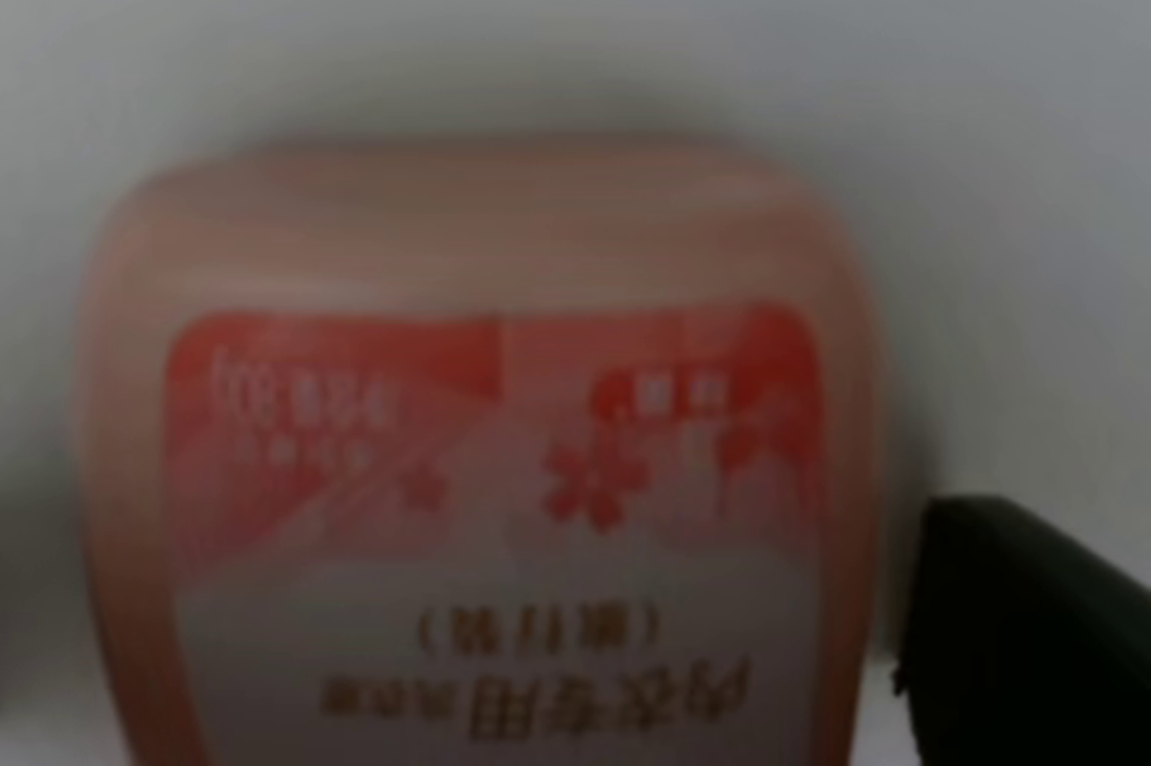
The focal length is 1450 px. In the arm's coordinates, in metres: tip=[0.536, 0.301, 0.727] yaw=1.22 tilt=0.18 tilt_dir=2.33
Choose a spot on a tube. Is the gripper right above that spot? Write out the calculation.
Tube: at (479, 452)
Going straight down, the gripper lands at: (434, 556)
Offset right in the picture ≈ -0.001 m
Offset up in the picture ≈ 0.022 m
Picture right, in the arm's axes = (cos(yaw), sin(yaw)) = (cos(1.22), sin(1.22)) = (0.344, 0.939)
Picture up, in the arm's axes = (-sin(yaw), cos(yaw)) = (-0.939, 0.344)
Move = offset right × picture right + offset up × picture up = -0.001 × (0.344, 0.939) + 0.022 × (-0.939, 0.344) = (-0.021, 0.007) m
Target = tip + move = (0.536, 0.301) + (-0.021, 0.007) = (0.515, 0.308) m
Length of the move = √((-0.021)² + 0.007²) = 0.022 m
Lined up (within 0.02 m)? 0.022 ≥ 0.02, so no
